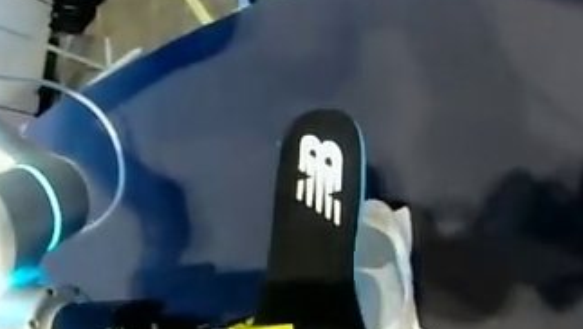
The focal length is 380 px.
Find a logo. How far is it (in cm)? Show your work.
Position in the image: (322, 158)
Endpoints: (318, 213), (321, 141)
Apparent size = sqrt((321 - 318)**2 + (213 - 141)**2) = 72 px
Physical size ~ 4.8 cm
Distance = focal length * physical size / apparent size = 380 * 4.8 / 72 = 25.3 cm
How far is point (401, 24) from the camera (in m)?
0.477
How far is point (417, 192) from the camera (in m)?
0.460
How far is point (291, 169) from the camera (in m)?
0.252
